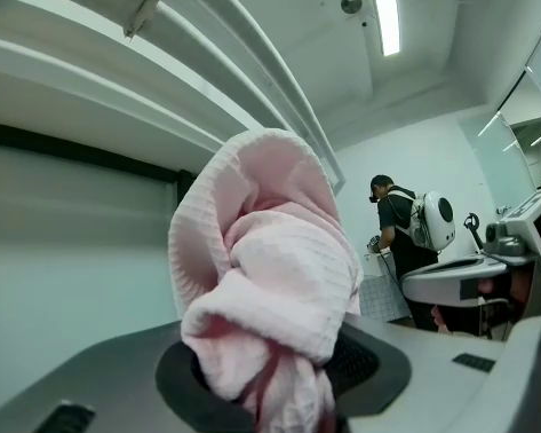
[request] Looking at this photo, would you say the spot at pixel (312, 354) is nearer to the camera than the spot at pixel (213, 125)? Write 1 for yes and 0 for no.
[reply] 1
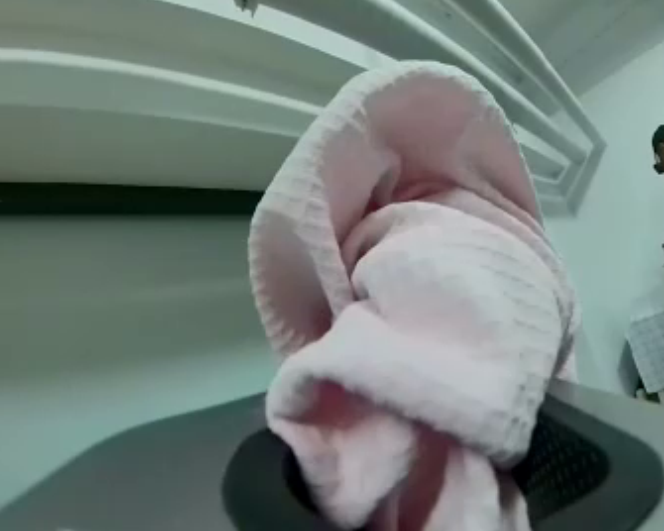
[request] Looking at this photo, would you say the spot at pixel (193, 323) is nearer to the camera than the spot at pixel (611, 240)? Write 1 for yes and 0 for no.
[reply] 1
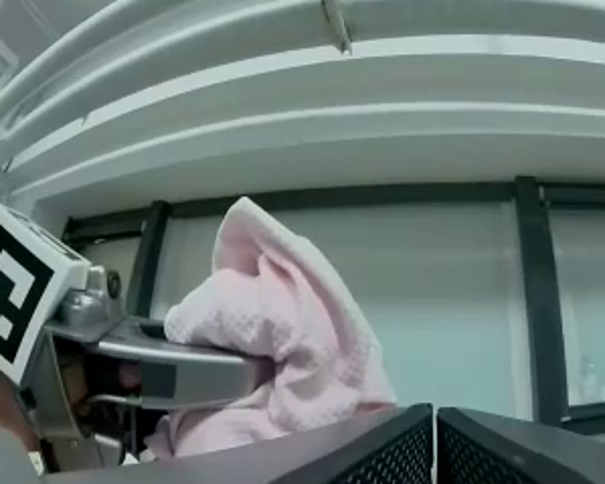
[request] Looking at this photo, would you say the spot at pixel (417, 325) is nearer to the camera than the spot at pixel (300, 367)? Write 1 for yes and 0 for no.
[reply] 0
